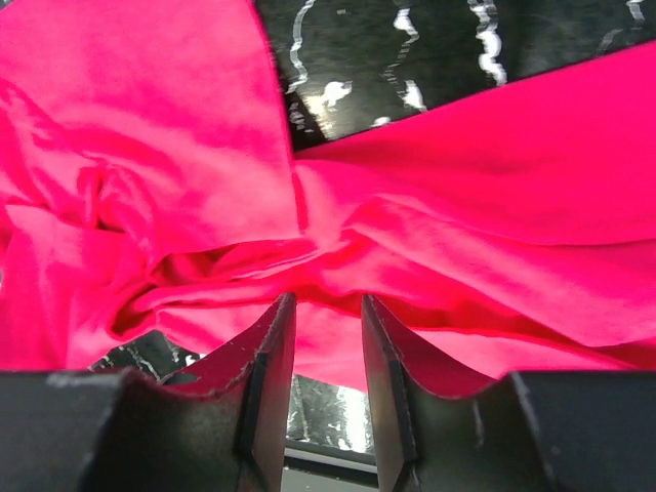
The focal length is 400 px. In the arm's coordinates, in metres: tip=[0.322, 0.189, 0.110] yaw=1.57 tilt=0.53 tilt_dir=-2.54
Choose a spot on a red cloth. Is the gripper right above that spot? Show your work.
Red cloth: pixel (495, 212)
Going straight down, the gripper lands at: (368, 237)
Gap right in the image ~ 0.058 m
Gap up in the image ~ 0.018 m
Image right, in the arm's axes = (cos(yaw), sin(yaw)) = (cos(1.57), sin(1.57)) = (0.001, 1.000)
Image up, in the arm's axes = (-sin(yaw), cos(yaw)) = (-1.000, 0.001)
Move = gap right * image right + gap up * image up = 0.058 * (0.001, 1.000) + 0.018 * (-1.000, 0.001) = (-0.018, 0.058) m
Goal = tip + move = (0.322, 0.189) + (-0.018, 0.058) = (0.304, 0.247) m
Distance to move = sqrt((-0.018)**2 + 0.058**2) = 0.061 m
Lined up (within 0.02 m)? 0.061 >= 0.02, so no
